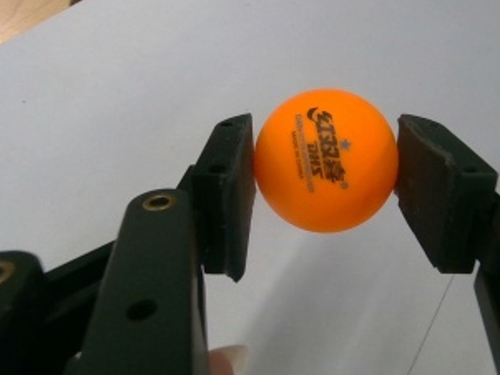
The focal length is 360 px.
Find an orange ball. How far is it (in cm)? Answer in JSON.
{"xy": [324, 156], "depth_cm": 9.1}
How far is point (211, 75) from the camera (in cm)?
23.4
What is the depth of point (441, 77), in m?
0.258
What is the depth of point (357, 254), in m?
0.184
